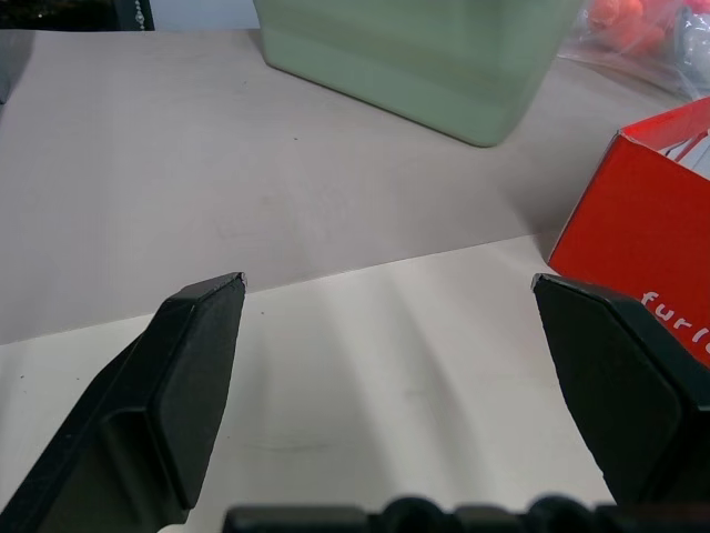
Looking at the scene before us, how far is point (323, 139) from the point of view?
0.32 meters

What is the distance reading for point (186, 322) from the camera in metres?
0.07

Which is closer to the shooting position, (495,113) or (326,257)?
(326,257)

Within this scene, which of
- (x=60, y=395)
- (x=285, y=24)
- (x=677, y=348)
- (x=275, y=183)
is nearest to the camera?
(x=677, y=348)

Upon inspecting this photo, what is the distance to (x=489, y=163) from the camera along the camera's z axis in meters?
0.31

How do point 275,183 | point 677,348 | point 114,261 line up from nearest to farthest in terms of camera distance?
1. point 677,348
2. point 114,261
3. point 275,183

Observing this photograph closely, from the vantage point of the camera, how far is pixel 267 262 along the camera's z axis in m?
0.22

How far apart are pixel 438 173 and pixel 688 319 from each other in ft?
0.54

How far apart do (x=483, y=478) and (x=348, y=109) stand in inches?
11.41

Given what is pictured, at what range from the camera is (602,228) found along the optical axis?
0.21 meters

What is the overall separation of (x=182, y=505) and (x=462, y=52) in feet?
0.98

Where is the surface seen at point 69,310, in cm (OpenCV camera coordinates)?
(-12.0, 1.8, 18.2)

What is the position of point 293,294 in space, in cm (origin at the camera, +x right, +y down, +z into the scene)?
(-2.8, 1.2, 20.1)

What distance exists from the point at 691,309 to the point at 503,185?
0.14 metres

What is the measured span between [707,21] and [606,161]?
1.237 ft

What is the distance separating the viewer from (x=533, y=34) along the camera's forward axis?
26.1 cm

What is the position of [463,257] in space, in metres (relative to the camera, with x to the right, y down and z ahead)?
(0.059, -0.006, 0.235)

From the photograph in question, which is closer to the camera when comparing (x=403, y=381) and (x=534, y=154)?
(x=403, y=381)

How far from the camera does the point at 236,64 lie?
1.300 feet

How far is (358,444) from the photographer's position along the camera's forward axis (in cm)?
15.3

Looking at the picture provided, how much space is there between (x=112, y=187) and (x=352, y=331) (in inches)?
6.54

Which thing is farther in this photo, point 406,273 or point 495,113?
point 495,113

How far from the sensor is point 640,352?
6.7 cm
